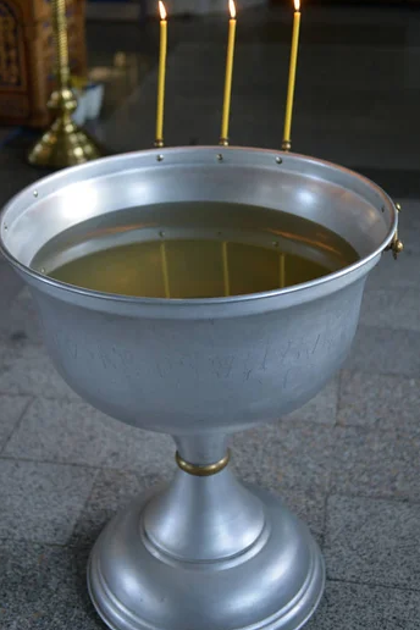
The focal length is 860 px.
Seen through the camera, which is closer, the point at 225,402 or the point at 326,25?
the point at 225,402

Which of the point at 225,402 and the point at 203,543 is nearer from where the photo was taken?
the point at 225,402

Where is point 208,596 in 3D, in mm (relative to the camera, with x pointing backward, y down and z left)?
(-1679, 545, 4)

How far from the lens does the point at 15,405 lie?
2.44 metres

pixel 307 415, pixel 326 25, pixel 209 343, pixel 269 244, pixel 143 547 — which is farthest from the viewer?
pixel 326 25

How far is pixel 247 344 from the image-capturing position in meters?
1.25

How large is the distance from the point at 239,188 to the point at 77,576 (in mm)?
903

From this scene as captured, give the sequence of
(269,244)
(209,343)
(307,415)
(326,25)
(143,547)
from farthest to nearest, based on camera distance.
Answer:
(326,25), (307,415), (143,547), (269,244), (209,343)

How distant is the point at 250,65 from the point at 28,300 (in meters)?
3.57

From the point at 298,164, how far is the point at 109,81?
4368 millimetres

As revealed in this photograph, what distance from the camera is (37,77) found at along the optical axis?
4554 millimetres

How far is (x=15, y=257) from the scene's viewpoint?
51.2 inches

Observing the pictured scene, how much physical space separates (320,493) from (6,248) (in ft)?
3.73

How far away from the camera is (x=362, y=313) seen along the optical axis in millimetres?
2908

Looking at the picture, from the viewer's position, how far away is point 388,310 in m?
2.93

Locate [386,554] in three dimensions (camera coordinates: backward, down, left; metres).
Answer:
(-1.92, 0.53, -0.39)

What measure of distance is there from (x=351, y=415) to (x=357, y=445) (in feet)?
0.44

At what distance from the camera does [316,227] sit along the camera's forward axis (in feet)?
5.05

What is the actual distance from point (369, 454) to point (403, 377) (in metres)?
0.40

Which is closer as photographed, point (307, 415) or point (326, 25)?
point (307, 415)

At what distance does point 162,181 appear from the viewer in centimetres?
162

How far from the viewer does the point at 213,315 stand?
1152mm

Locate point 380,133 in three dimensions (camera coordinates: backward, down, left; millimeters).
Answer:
(-4711, -990, -930)
